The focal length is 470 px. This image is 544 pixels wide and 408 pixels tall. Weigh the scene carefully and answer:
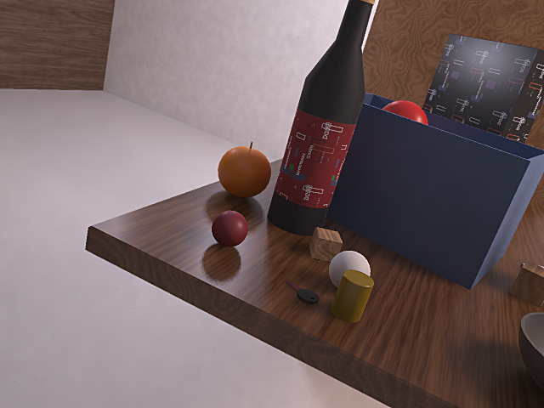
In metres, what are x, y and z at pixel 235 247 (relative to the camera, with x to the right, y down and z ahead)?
(-0.041, 0.048, 0.524)

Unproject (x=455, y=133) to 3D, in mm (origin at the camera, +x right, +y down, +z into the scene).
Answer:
(293, -114, 758)

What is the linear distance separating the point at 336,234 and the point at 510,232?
0.953 feet

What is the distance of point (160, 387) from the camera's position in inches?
43.81

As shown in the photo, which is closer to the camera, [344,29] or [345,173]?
[344,29]

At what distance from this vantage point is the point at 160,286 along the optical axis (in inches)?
18.25

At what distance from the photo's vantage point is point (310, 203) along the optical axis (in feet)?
1.93

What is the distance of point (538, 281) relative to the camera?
587 millimetres

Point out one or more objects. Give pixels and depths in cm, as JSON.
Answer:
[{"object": "cylinder", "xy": [352, 296], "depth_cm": 43.3}, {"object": "cube", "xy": [325, 244], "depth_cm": 54.2}, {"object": "key", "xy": [303, 293], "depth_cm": 46.3}, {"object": "ball", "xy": [229, 229], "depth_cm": 49.9}]

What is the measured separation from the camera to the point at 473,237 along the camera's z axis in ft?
1.88

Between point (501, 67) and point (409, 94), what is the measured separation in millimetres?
483

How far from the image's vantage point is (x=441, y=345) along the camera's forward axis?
1.468ft

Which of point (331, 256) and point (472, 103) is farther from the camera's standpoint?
point (472, 103)

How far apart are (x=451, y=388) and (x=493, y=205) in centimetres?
25.0

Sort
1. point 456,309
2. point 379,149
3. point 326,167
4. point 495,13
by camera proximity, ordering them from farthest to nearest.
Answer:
point 495,13 → point 379,149 → point 326,167 → point 456,309

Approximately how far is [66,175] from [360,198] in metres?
1.79

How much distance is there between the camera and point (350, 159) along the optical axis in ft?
2.16

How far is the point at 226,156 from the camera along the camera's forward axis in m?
0.65
